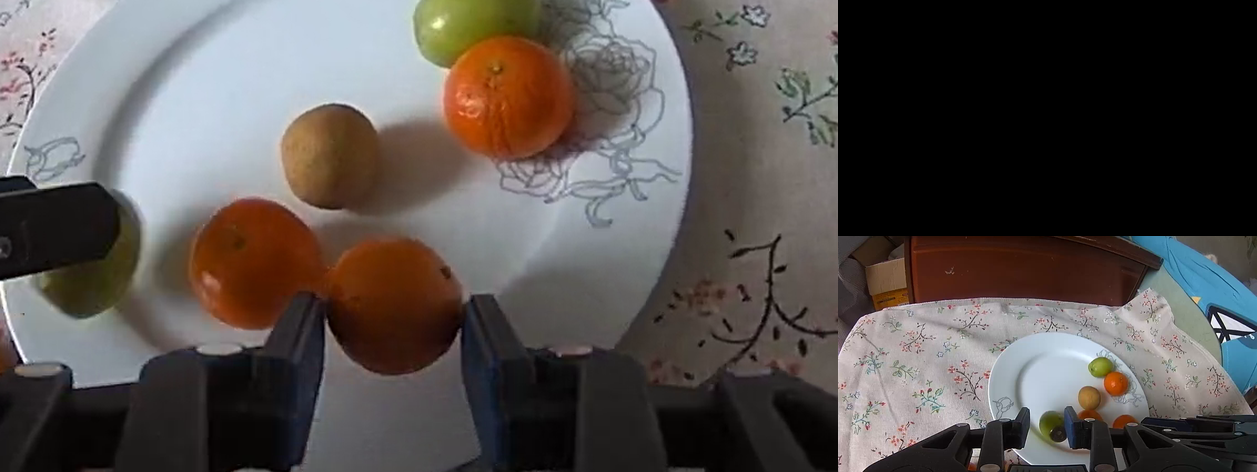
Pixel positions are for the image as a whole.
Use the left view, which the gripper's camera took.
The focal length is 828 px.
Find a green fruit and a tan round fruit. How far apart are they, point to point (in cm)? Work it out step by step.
Green fruit: at (475, 19), depth ≈ 22.4 cm
Tan round fruit: at (331, 154), depth ≈ 21.1 cm
Gap across the image ≈ 5.3 cm
Depth gap = 22.4 − 21.1 = 1.3 cm
Total distance = √(gap across the image² + depth gap²) = √(5.3² + 1.3²) = 5.5 cm
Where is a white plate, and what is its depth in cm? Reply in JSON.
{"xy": [220, 82], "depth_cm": 26.4}
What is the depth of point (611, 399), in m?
0.085
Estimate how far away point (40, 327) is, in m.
0.212
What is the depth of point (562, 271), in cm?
19.2
